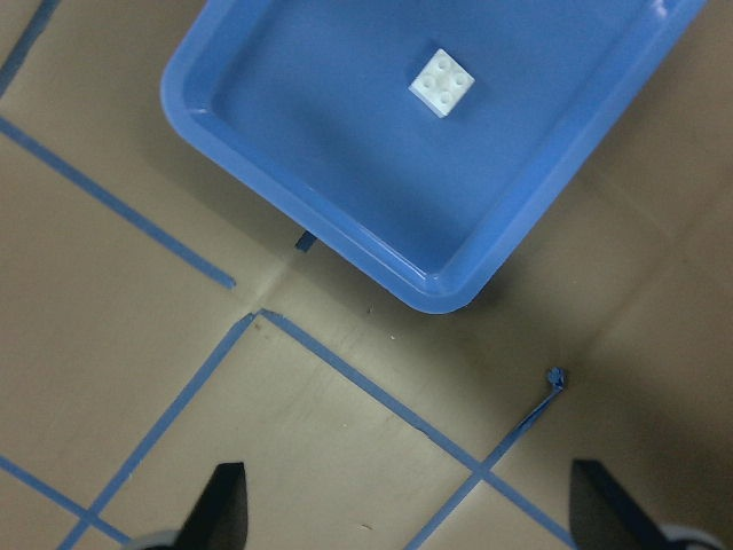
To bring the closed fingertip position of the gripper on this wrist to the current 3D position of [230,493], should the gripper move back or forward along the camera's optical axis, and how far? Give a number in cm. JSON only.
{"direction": "back", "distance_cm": 3.1}

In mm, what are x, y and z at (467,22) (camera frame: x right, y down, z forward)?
(71, -186, 390)

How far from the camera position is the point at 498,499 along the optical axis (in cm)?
47.1

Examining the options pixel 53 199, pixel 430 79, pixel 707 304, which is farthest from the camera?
pixel 707 304

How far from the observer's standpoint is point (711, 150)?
416 mm

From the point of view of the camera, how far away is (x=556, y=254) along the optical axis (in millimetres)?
429

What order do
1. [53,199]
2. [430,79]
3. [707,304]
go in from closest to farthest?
[430,79] < [53,199] < [707,304]

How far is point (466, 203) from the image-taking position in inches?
16.40

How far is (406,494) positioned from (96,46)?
1.430ft

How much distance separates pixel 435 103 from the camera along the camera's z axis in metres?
0.38

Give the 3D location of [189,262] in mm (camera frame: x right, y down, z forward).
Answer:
(-144, -9, 420)

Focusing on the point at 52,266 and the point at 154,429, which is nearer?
the point at 52,266

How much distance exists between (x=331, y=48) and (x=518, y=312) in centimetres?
25.3

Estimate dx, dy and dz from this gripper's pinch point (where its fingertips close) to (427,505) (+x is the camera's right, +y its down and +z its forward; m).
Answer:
(0.038, 0.147, 0.309)

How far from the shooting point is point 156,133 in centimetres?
40.0

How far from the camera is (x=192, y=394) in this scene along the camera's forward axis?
44.1 centimetres

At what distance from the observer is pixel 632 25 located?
0.39m

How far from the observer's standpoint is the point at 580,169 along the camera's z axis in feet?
1.37

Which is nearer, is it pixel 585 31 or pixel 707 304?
pixel 585 31

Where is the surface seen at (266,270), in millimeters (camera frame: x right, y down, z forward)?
(-84, -3, 424)

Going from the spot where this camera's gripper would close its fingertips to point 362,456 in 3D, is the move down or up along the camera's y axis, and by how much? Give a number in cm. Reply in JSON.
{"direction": "down", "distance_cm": 9.9}

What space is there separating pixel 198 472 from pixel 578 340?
342 mm

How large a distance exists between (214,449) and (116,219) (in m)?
0.21

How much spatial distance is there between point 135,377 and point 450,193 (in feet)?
0.97

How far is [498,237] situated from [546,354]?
0.12 meters

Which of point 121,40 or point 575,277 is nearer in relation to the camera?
point 121,40

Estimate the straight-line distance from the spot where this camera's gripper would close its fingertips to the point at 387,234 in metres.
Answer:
0.27
